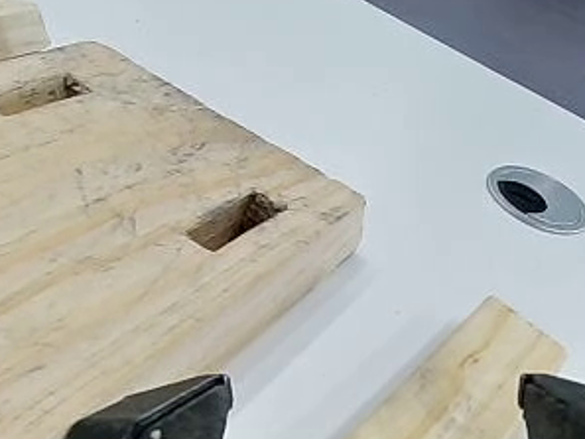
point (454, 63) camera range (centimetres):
43.0
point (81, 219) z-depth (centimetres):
19.3
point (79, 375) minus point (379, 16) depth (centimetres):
-32.0
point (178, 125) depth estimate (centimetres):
24.7
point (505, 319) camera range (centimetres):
20.0
